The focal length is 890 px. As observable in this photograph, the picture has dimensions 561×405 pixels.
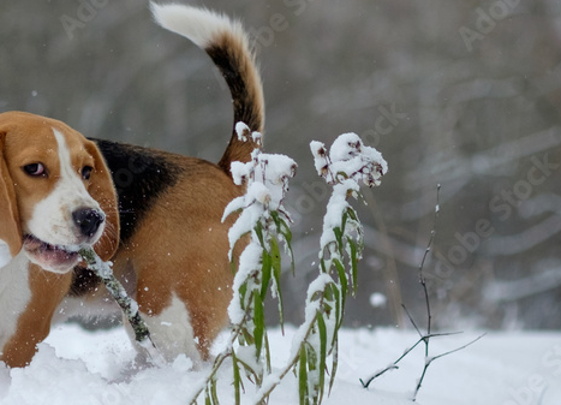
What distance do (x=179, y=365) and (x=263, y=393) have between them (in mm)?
1132

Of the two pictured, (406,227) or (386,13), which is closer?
(406,227)

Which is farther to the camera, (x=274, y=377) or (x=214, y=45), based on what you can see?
(x=214, y=45)

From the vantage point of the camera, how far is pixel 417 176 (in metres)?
12.0

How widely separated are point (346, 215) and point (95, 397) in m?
0.77

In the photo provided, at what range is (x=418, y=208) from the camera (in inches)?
560

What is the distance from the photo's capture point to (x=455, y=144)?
1491cm

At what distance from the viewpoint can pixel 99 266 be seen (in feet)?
8.81

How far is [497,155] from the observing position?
11368 millimetres

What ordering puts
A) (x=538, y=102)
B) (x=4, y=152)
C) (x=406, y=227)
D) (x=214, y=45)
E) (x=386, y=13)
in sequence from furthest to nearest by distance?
(x=386, y=13) → (x=406, y=227) → (x=538, y=102) → (x=214, y=45) → (x=4, y=152)

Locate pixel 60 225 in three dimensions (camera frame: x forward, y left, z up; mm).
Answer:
(2810, 705, -73)

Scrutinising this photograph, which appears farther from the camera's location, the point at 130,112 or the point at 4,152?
the point at 130,112

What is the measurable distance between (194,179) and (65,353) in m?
1.27

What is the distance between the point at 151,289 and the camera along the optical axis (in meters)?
3.55

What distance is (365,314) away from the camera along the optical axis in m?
8.84

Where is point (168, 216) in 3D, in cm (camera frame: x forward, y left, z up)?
(365, 46, -6)

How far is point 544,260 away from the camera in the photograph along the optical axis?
51.6 ft

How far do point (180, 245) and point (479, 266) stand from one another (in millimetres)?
5720

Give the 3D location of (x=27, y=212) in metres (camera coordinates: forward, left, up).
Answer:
(2.91, 0.84, -0.03)

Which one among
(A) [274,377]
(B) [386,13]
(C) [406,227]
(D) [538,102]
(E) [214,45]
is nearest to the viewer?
(A) [274,377]

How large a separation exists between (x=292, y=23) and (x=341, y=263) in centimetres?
1834

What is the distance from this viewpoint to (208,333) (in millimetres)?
3523

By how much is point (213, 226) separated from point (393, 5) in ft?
59.5
